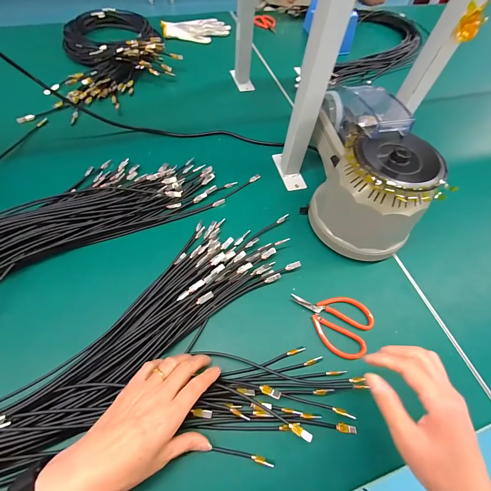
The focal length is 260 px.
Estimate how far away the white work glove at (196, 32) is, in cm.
77.9
